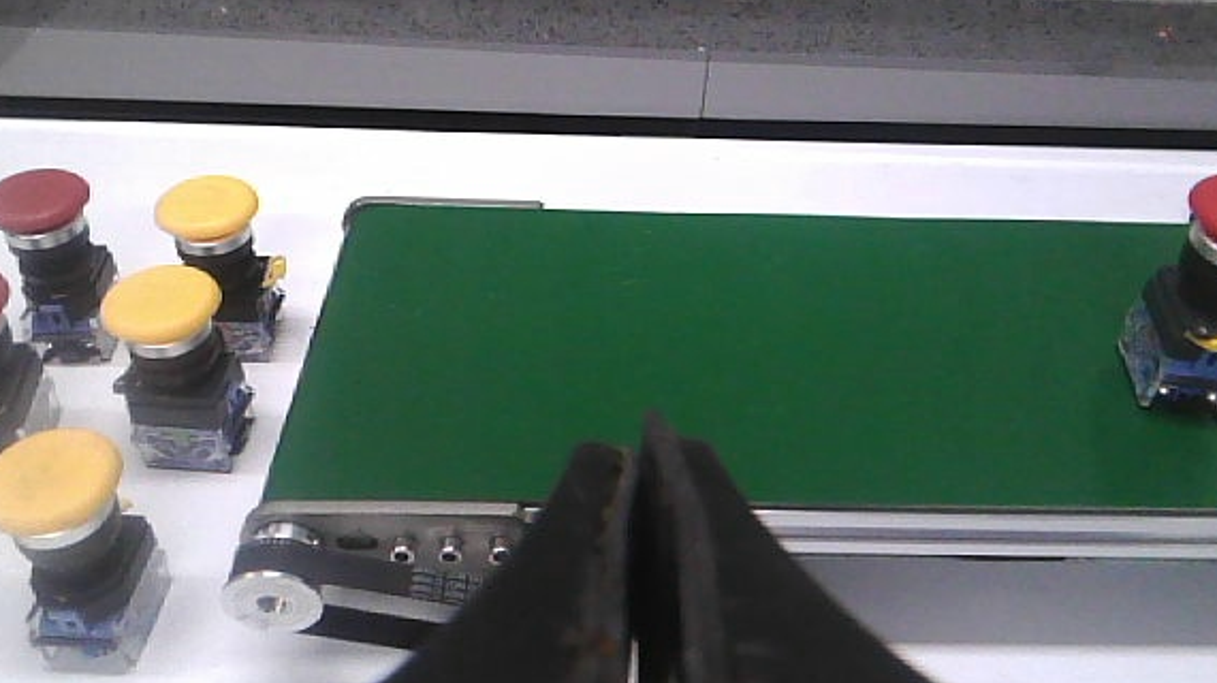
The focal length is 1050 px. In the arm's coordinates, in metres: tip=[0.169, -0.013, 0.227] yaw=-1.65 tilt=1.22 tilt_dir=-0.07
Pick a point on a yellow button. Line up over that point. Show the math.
Yellow button: at (48, 485)
Spot straight below the gripper: below the image
Gap right in the image ≈ -0.166 m
Gap up in the image ≈ 0.125 m
Image right, in the arm's axes = (cos(yaw), sin(yaw)) = (cos(-1.65), sin(-1.65)) = (-0.079, -0.997)
Image up, in the arm's axes = (-sin(yaw), cos(yaw)) = (0.997, -0.079)
Move = gap right × image right + gap up × image up = -0.166 × (-0.079, -0.997) + 0.125 × (0.997, -0.079) = (0.138, 0.156) m
Goal = tip + move = (0.169, -0.013) + (0.138, 0.156) = (0.307, 0.143) m
Length of the move = √(0.138² + 0.156²) = 0.208 m
Lined up before moving (within 0.02 m)? 0.208 ≥ 0.02, so no
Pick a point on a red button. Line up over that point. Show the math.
Red button: at (33, 199)
Spot straight below the gripper: below the image
Gap right in the image ≈ -0.228 m
Gap up in the image ≈ 0.259 m
Image right, in the arm's axes = (cos(yaw), sin(yaw)) = (cos(-1.65), sin(-1.65)) = (-0.079, -0.997)
Image up, in the arm's axes = (-sin(yaw), cos(yaw)) = (0.997, -0.079)
Move = gap right × image right + gap up × image up = -0.228 × (-0.079, -0.997) + 0.259 × (0.997, -0.079) = (0.276, 0.207) m
Goal = tip + move = (0.169, -0.013) + (0.276, 0.207) = (0.445, 0.194) m
Length of the move = √(0.276² + 0.207²) = 0.345 m
Lined up before moving (within 0.02 m)? 0.345 ≥ 0.02, so no
